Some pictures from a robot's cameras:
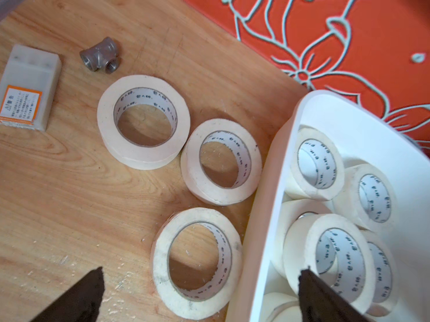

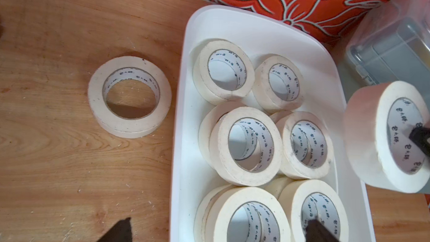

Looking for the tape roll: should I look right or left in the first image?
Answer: left
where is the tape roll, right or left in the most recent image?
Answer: right
